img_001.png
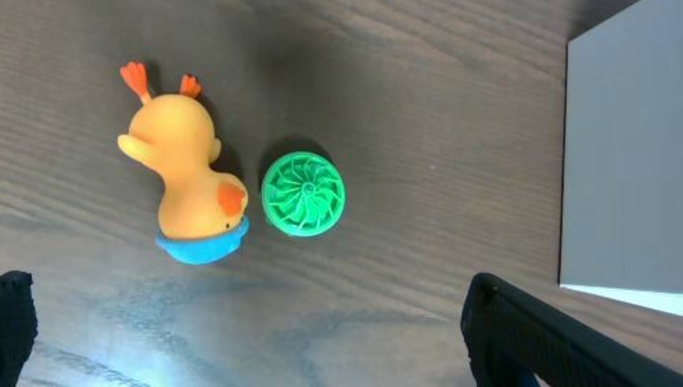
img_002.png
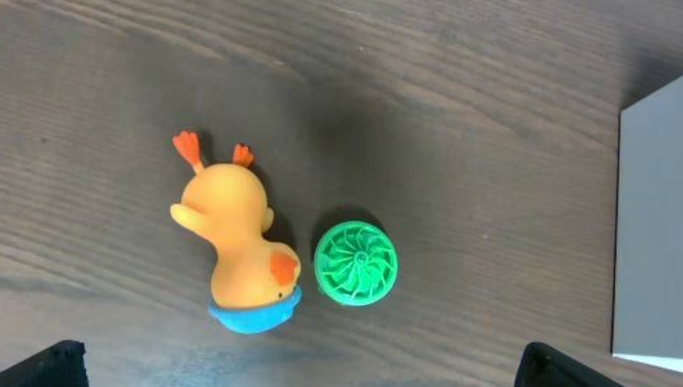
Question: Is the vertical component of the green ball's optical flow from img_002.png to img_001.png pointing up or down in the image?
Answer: up

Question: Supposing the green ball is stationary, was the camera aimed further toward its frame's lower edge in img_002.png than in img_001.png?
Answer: no

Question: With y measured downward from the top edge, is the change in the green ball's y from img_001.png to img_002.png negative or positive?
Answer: positive

